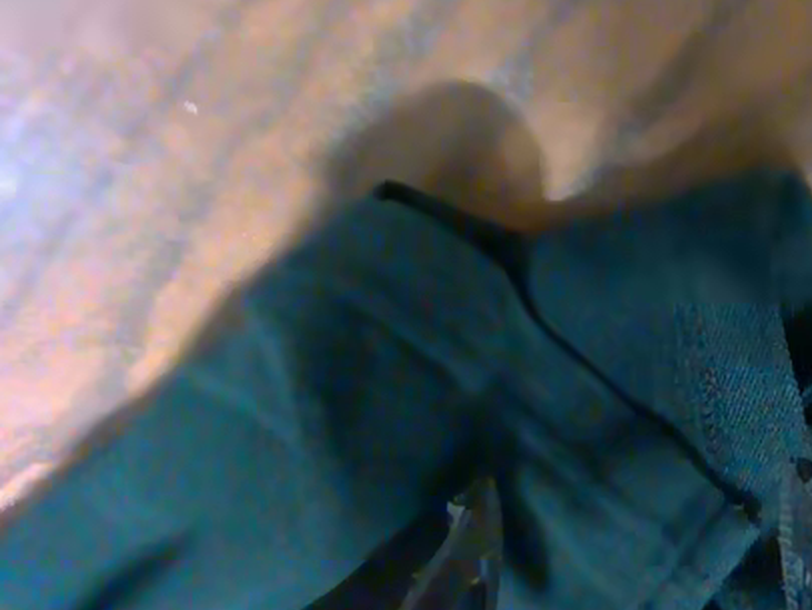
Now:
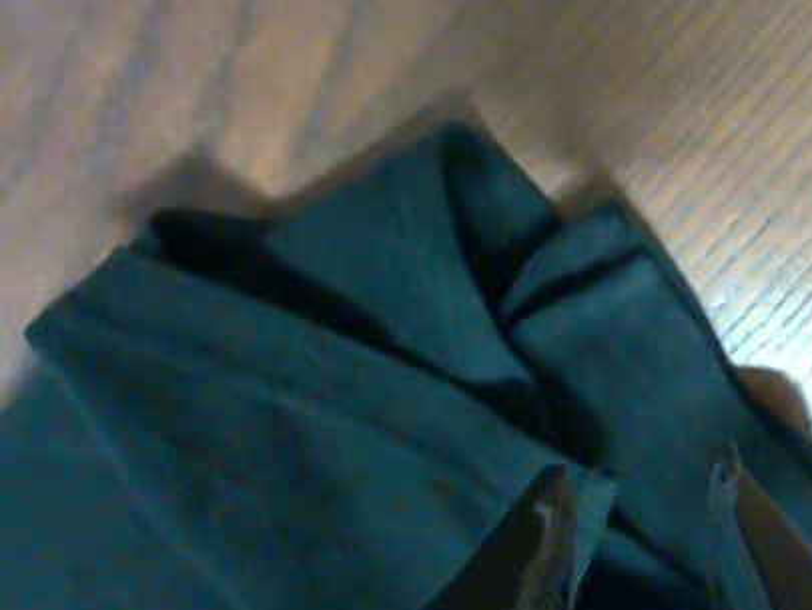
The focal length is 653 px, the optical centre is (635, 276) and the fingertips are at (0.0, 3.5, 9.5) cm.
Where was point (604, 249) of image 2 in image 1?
out of view
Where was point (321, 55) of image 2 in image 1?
[660, 59]
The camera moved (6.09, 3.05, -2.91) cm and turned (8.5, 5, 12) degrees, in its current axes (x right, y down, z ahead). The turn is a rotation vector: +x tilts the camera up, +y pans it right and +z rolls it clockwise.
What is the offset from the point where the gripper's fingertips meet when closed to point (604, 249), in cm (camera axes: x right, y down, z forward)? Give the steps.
Match in image 1: out of view, so can't triangulate
Depth by eye ≈ 15.5 cm
Right of the camera = (x − centre x) × depth / focal length = (604 − 635) × 15.5 / 653 = -0.7 cm
Down from the camera = (y − centre y) × depth / focal length = (249 − 276) × 15.5 / 653 = -0.6 cm
Offset = (right, down, depth) − fingertips = (-0.7, -0.6, 15.5) − (0.0, 3.5, 9.5) = (-0.7, -4.1, 6.0) cm
Between the fingers? no
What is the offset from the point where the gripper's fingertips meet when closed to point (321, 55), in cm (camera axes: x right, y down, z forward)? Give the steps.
Match in image 1: (660, 59)
Lens distortion: small
Corrected for the turn = (660, 59) rotated by (-8.5, -5, -12) degrees = (569, 167)
Shift in x = 569 − 321 = 248 px
Pixels from centre = 569 − 635 = -66 px
Depth = (focal length × move right − pixels from centre × move ahead) / shift = (653 × 6.09 − (-66) × (-2.91)) / 248 = (3976.77 − 192.06) / 248 = 3784.71 / 248 = 15.3 cm
Right of the camera = (x − centre x) × depth / focal length = (321 − 635) × 15.3 / 653 = -7.4 cm
Down from the camera = (y − centre y) × depth / focal length = (55 − 276) × 15.3 / 653 = -5.2 cm
Offset = (right, down, depth) − fingertips = (-7.4, -5.2, 15.3) − (0.0, 3.5, 9.5) = (-7.4, -8.7, 5.8) cm
Between the fingers? no
